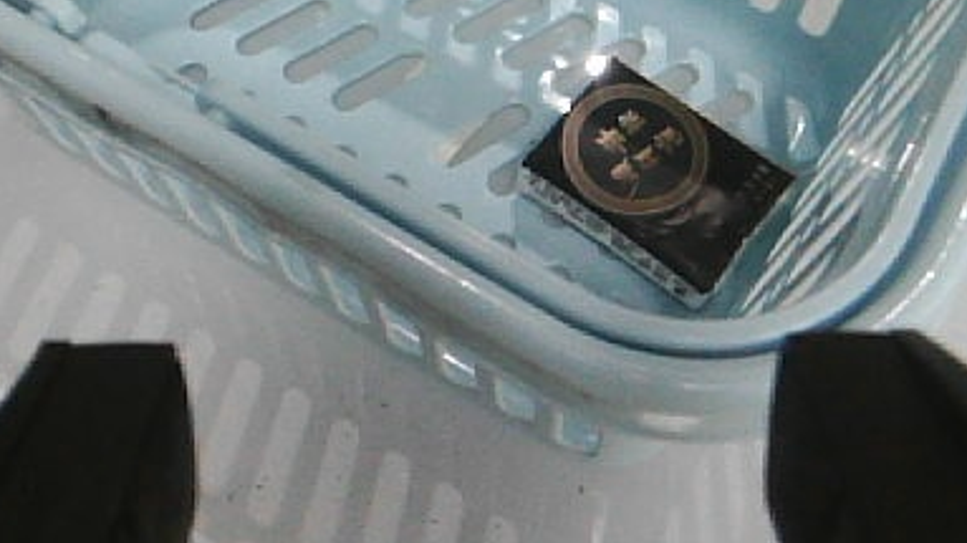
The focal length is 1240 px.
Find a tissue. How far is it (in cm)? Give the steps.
Location: (657, 173)
Opposite edges: (561, 117), (742, 241)
Span in the image = sqrt((742 - 561)^2 + (241 - 117)^2) = 219 px
Physical span ≈ 7.0 cm
Distance = focal length * physical span / span in the image = 1240 * 7.0 / 219 = 39.6 cm
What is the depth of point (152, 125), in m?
0.24
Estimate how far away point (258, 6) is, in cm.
46.9
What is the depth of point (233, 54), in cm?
45.8
